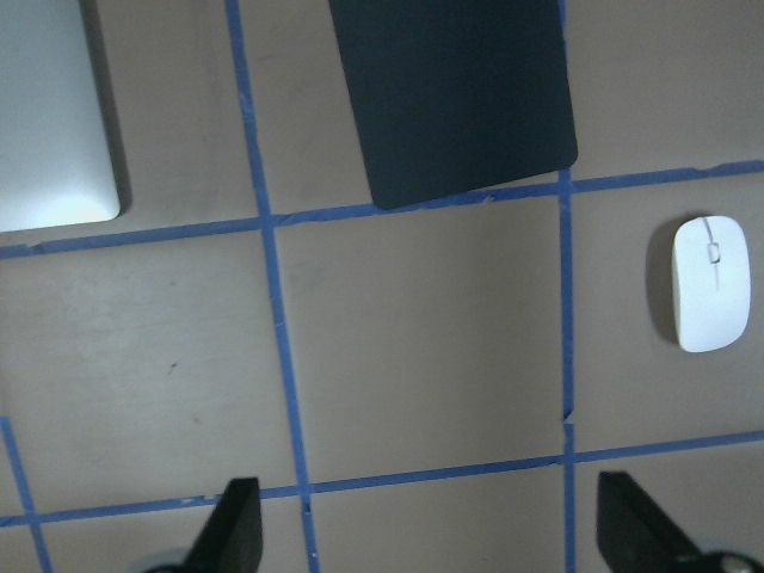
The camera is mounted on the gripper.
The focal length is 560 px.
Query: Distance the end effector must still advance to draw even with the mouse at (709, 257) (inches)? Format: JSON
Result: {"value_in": 11.3}
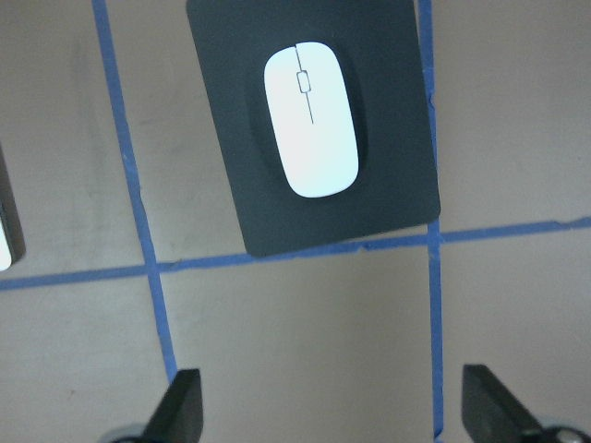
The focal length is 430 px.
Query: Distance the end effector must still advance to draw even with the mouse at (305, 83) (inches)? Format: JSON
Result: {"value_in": 6.6}
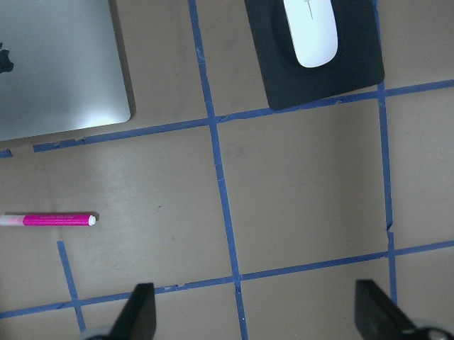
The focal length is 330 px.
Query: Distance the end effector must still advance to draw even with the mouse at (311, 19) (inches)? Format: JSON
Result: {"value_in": 11.3}
